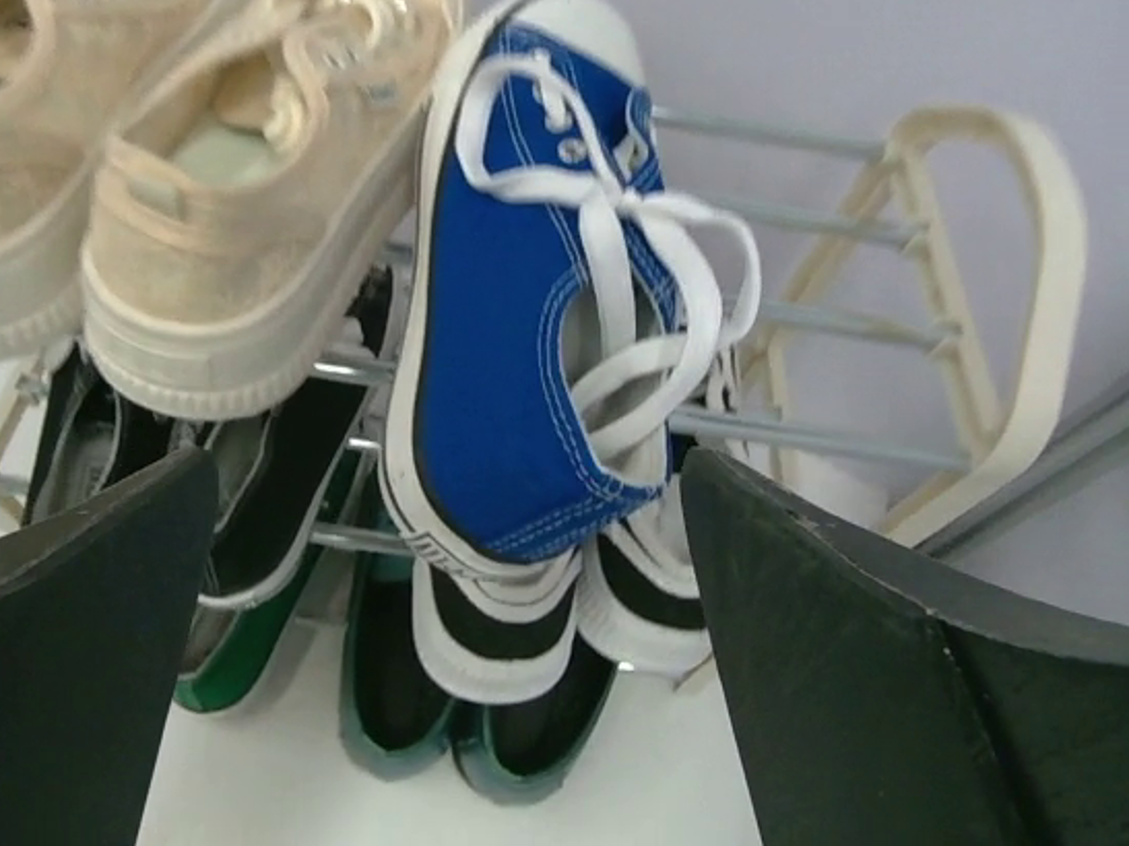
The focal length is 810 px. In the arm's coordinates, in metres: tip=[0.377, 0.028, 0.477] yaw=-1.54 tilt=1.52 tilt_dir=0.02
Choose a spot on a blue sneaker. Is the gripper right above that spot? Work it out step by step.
Blue sneaker: at (547, 355)
Spot straight below the gripper: (360, 815)
Offset right in the picture ≈ 0.030 m
Offset up in the picture ≈ 0.054 m
Picture right, in the arm's axes = (cos(yaw), sin(yaw)) = (cos(-1.54), sin(-1.54)) = (0.031, -1.000)
Picture up, in the arm's axes = (-sin(yaw), cos(yaw)) = (1.000, 0.031)
Move = offset right × picture right + offset up × picture up = 0.030 × (0.031, -1.000) + 0.054 × (1.000, 0.031) = (0.055, -0.028) m
Goal = tip + move = (0.377, 0.028) + (0.055, -0.028) = (0.432, 0.000) m
Length of the move = √(0.055² + (-0.028)²) = 0.062 m
Lined up (within 0.02 m)? 0.062 ≥ 0.02, so no
